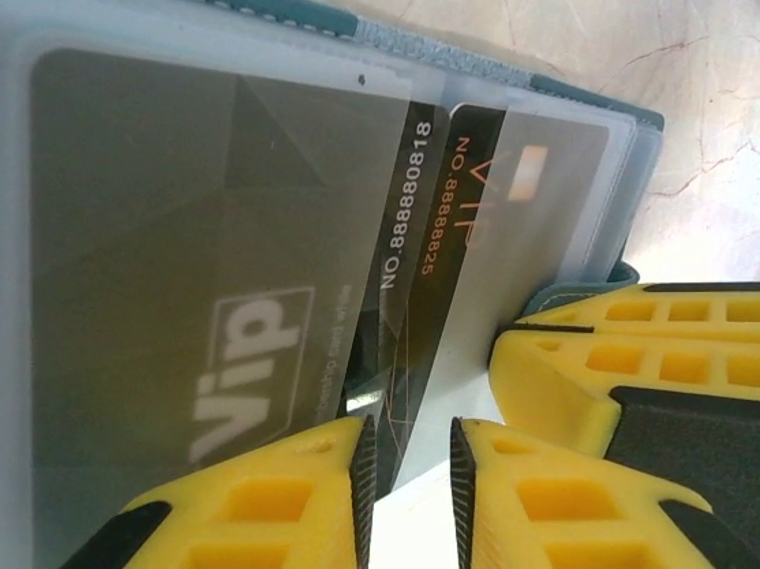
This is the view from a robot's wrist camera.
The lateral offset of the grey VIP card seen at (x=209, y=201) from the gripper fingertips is 2.4 centimeters to the left.
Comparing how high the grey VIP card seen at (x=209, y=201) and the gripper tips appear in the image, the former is higher.
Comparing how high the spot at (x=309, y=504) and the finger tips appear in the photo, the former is lower.
